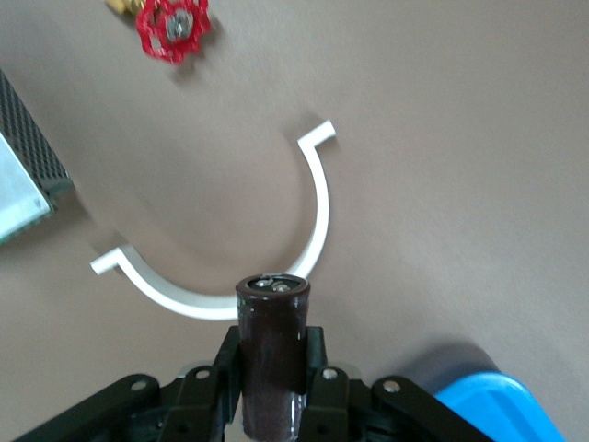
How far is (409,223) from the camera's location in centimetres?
27.0

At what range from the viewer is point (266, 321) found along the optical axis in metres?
0.131

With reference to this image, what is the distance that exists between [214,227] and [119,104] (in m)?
0.113

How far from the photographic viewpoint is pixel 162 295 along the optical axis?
259mm

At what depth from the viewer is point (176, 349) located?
0.293m

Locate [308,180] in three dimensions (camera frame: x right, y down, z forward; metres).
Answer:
(0.008, -0.033, 0.266)

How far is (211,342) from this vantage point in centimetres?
29.2

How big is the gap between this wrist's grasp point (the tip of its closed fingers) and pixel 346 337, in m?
0.137

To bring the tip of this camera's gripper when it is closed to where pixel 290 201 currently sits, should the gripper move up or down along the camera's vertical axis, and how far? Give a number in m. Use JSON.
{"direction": "up", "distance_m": 0.080}

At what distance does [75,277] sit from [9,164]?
3.86 inches

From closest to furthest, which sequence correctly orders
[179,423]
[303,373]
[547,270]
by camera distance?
[179,423] < [303,373] < [547,270]

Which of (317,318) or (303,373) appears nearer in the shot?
(303,373)

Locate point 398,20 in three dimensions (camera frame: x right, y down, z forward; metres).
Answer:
(0.069, -0.141, 0.244)

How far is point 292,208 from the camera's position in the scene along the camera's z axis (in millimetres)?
270

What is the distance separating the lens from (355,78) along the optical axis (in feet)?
0.825

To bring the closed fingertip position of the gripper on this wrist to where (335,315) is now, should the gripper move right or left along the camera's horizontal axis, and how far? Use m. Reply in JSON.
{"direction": "right", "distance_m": 0.041}

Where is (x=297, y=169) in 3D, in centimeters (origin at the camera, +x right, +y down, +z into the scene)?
(0.0, -4.1, 26.4)

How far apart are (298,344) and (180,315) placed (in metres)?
0.180

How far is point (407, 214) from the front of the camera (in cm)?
26.9

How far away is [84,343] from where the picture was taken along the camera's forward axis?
0.294 m

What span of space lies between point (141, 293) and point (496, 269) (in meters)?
0.281

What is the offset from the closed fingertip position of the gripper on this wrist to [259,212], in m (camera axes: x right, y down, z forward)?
(-0.018, -0.072, 0.107)

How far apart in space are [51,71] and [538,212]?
0.374 m

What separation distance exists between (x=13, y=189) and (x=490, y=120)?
0.331m

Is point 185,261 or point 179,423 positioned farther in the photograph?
point 185,261

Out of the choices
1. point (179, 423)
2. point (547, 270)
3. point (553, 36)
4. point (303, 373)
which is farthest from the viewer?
point (547, 270)

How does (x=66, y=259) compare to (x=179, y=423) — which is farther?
(x=66, y=259)
